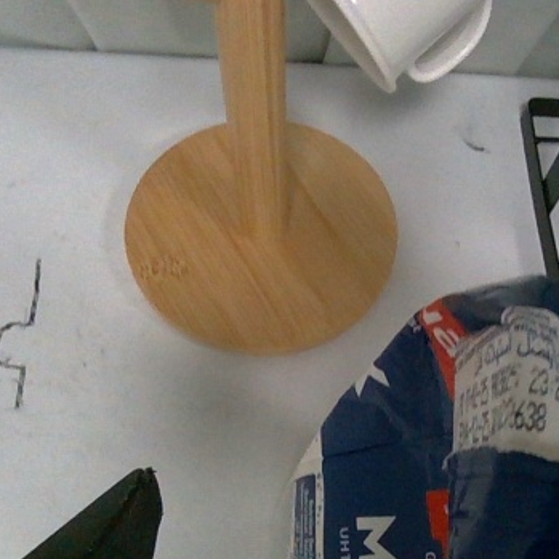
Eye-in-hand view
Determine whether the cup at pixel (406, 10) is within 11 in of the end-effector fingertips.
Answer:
yes
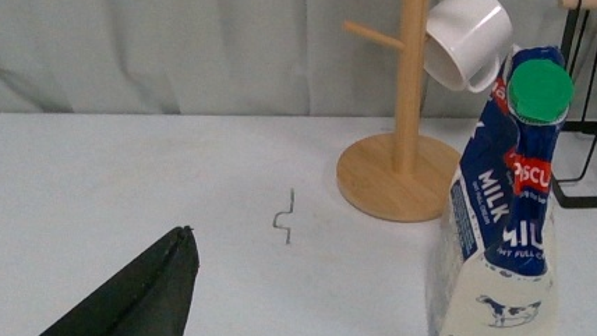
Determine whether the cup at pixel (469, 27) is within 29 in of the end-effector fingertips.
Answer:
yes
